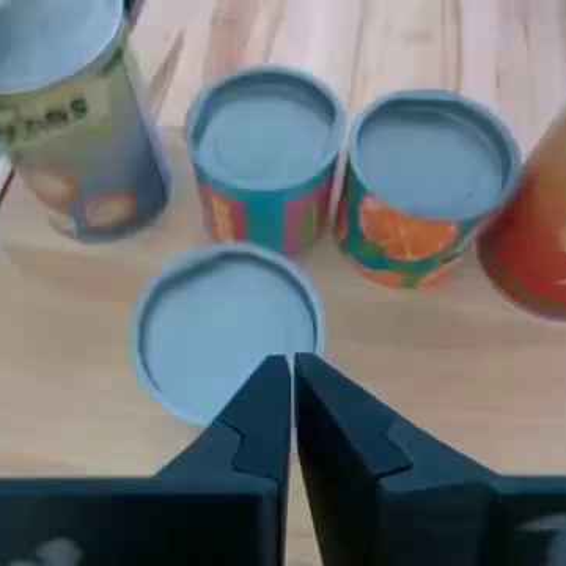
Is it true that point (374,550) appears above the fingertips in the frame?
No
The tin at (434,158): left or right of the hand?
Right
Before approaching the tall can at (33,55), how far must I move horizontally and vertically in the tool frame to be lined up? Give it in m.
0.079 meters to the left and 0.070 meters up
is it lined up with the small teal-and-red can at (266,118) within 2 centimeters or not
No
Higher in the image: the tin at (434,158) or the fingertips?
The tin at (434,158)
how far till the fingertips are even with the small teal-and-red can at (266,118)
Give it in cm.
~12.5 centimeters
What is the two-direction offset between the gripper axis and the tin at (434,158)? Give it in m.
0.065 meters to the right and 0.035 meters up
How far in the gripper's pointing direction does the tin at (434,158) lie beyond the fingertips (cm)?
~10.8 centimeters
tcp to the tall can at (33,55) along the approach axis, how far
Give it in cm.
~8.6 centimeters
